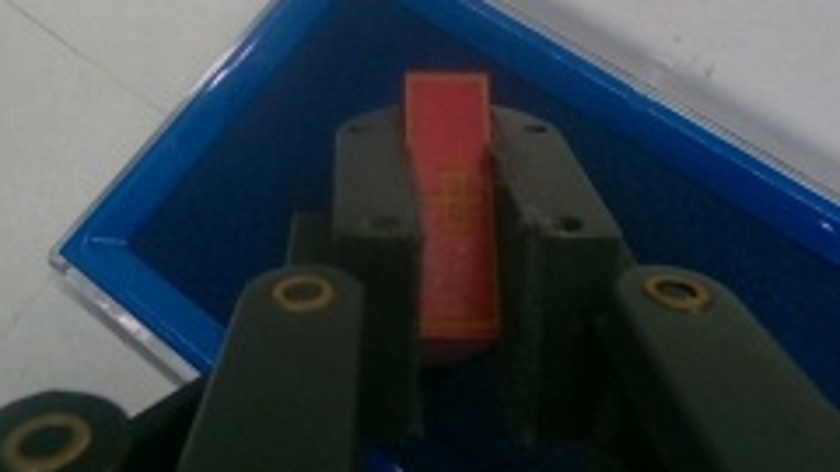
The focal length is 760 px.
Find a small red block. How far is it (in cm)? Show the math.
Location: (449, 201)
Edges: (446, 70), (456, 346)
Span in the image = sqrt((456 - 446)**2 + (346 - 70)**2) = 276 px
True span ~ 3.6 cm
Depth = focal length * true span / span in the image = 760 * 3.6 / 276 = 9.9 cm
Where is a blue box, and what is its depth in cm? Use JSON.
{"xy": [211, 176], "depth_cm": 13.4}
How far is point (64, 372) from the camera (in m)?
0.138
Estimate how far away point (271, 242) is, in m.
0.128
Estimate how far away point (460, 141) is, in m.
0.097
